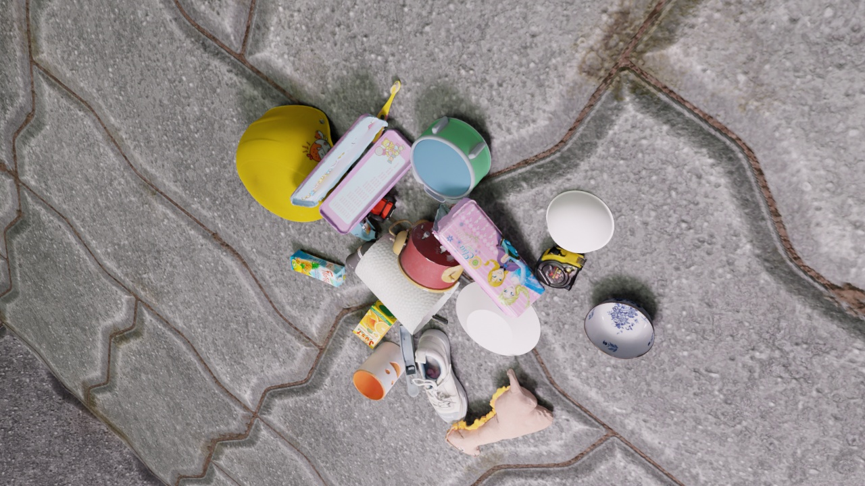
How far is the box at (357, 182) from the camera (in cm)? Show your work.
Endpoints: (396, 130), (321, 216)
True span ≈ 19.9 cm
Span in the image = √((396 - 321)² + (216 - 130)²) = 114 px
Focal length ≈ 620 px
Depth = focal length × true span / span in the image = 620 × 19.9 / 114 = 108.2 cm
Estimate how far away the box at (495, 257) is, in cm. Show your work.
Endpoints: (448, 212), (531, 304)
True span ≈ 21.2 cm
Span in the image = √((531 - 448)² + (304 - 212)²) = 124 px
Depth = focal length × true span / span in the image = 620 × 21.2 / 124 = 106.0 cm
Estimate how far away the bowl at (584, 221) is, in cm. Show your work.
Endpoints: (545, 221), (614, 221)
True span ≈ 10.8 cm
Span in the image = 614 - 545 = 69 px
Depth = focal length × true span / span in the image = 620 × 10.8 / 69 = 97.0 cm
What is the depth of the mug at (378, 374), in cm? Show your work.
Endpoints: (399, 347), (359, 392)
True span ≈ 13.3 cm
Span in the image = √((399 - 359)² + (392 - 347)²) = 60 px
Depth = focal length × true span / span in the image = 620 × 13.3 / 60 = 137.4 cm
